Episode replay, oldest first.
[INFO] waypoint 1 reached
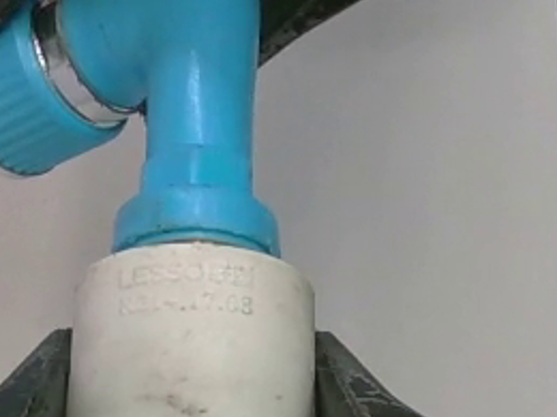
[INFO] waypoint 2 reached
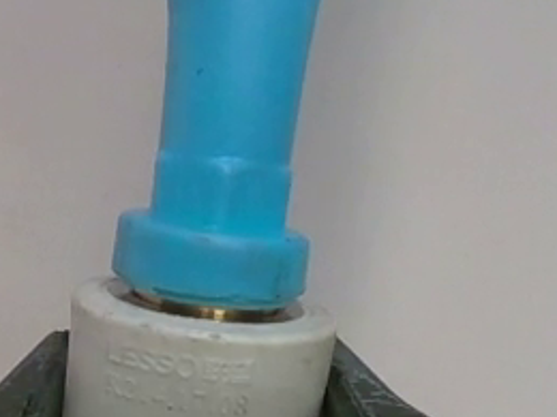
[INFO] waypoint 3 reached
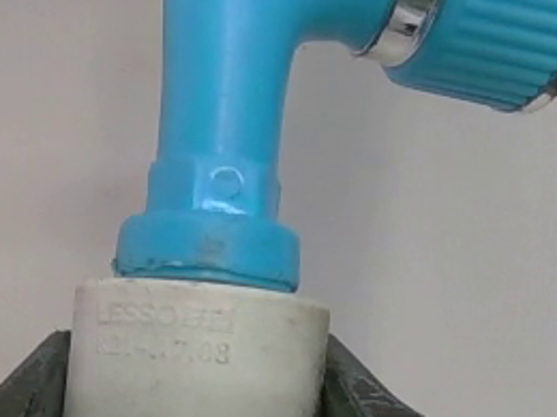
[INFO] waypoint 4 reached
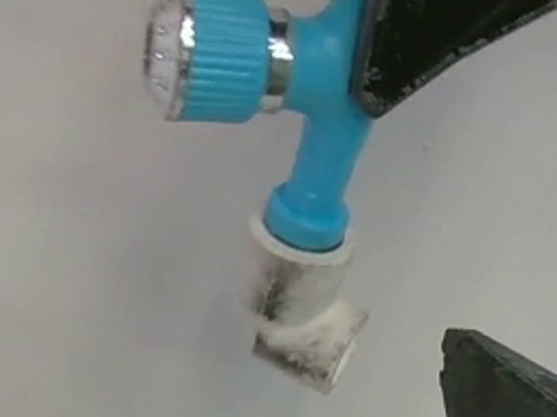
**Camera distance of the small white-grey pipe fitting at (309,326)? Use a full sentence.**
The scene depth at the small white-grey pipe fitting at (309,326) is 28.3 cm.

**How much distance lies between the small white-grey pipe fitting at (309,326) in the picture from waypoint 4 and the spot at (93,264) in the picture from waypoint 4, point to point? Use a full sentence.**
The real-world distance between the small white-grey pipe fitting at (309,326) in the picture from waypoint 4 and the spot at (93,264) in the picture from waypoint 4 is approximately 23.3 cm.

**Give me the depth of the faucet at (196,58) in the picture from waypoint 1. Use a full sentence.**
The camera sees the faucet at (196,58) in the picture from waypoint 1 at a depth of 13.6 cm.

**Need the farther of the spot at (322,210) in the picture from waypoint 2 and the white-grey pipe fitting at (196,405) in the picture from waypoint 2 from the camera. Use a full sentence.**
Of the spot at (322,210) in the picture from waypoint 2 and the white-grey pipe fitting at (196,405) in the picture from waypoint 2, the one sitting further away is the spot at (322,210) in the picture from waypoint 2.

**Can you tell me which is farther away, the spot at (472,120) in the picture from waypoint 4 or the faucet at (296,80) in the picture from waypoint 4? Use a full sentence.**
Looking at the spot at (472,120) in the picture from waypoint 4 and the faucet at (296,80) in the picture from waypoint 4, the one further back is the spot at (472,120) in the picture from waypoint 4.

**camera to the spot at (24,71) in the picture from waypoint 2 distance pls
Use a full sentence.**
From where the picture was taken, the spot at (24,71) in the picture from waypoint 2 is about 50.9 cm away.

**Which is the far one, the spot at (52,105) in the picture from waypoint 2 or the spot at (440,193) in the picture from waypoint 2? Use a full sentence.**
In terms of distance to the camera, between the spot at (52,105) in the picture from waypoint 2 and the spot at (440,193) in the picture from waypoint 2 the larger belongs to the spot at (52,105) in the picture from waypoint 2.

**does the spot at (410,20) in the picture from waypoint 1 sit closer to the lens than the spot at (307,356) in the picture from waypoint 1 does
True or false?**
False.

